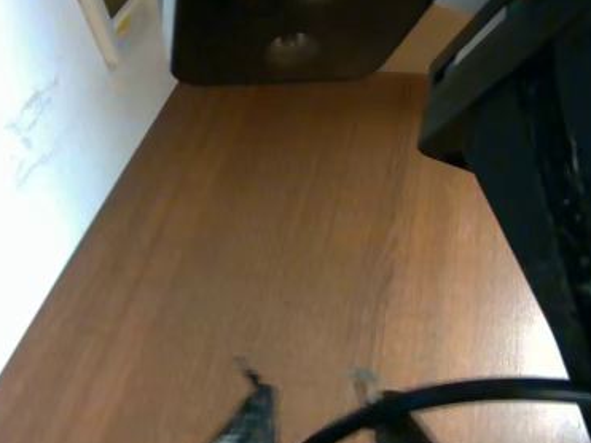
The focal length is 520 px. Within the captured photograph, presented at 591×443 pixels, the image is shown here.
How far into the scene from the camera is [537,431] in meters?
0.485

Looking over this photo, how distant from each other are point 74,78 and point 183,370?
0.395m

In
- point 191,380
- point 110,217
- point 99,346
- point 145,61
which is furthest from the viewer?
point 145,61

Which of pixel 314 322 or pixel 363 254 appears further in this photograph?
pixel 363 254

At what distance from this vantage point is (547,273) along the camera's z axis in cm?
8.1

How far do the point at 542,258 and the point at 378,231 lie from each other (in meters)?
0.595

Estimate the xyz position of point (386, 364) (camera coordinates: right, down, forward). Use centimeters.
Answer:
(9.9, 15.4, 55.1)

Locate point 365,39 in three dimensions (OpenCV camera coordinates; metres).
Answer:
(0.013, -0.034, 0.096)

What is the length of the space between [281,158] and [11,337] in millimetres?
417

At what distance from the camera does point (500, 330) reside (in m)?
0.559

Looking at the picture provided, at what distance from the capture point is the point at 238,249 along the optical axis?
679 mm

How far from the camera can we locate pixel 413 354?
554mm

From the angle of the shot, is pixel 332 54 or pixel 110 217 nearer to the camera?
pixel 332 54

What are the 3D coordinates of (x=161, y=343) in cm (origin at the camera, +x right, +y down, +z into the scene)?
(-15.2, 14.0, 60.3)

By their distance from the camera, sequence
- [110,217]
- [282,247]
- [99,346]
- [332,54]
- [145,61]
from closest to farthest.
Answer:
[332,54], [99,346], [282,247], [110,217], [145,61]

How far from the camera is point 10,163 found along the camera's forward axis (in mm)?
596

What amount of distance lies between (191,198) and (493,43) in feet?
2.226

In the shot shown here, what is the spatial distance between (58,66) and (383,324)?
1.634 ft

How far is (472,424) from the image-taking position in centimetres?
49.8

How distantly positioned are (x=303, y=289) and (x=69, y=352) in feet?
0.915

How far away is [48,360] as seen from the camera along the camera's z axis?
1.991ft

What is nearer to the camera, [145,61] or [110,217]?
[110,217]

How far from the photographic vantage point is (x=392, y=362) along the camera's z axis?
55.1 centimetres
